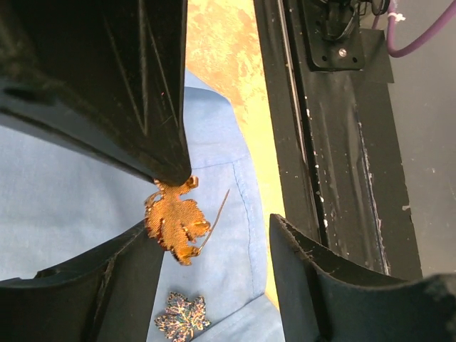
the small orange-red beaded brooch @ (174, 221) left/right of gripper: Left.
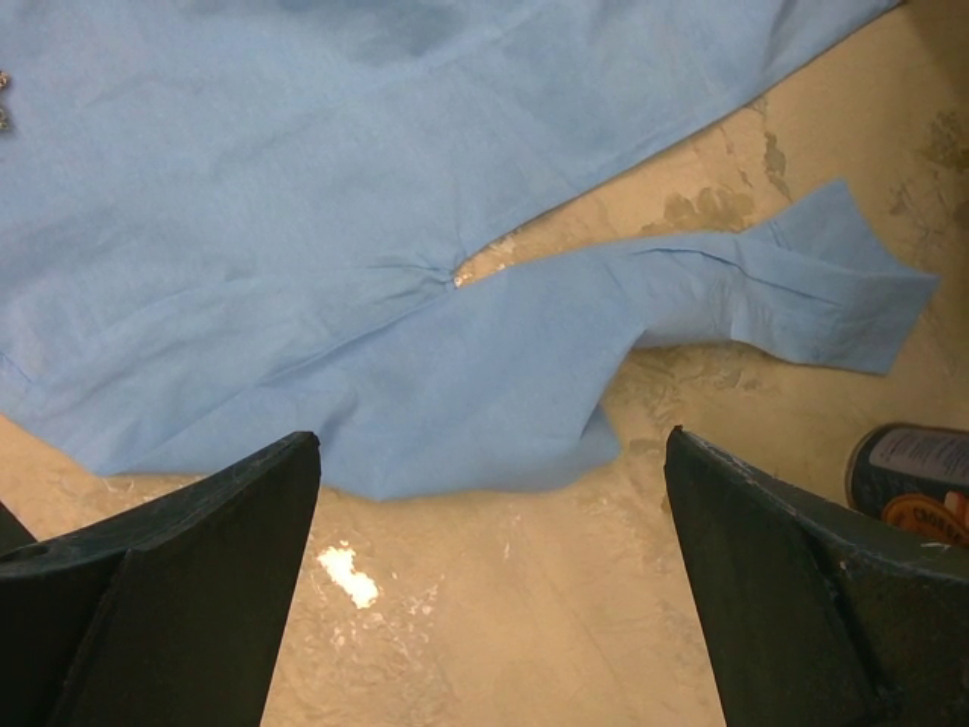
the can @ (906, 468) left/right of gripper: Right.
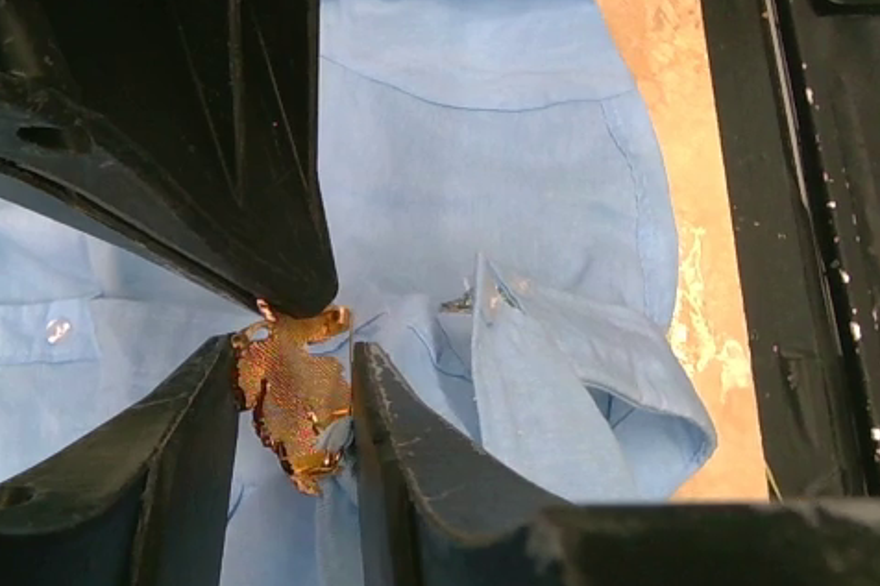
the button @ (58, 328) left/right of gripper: Left.
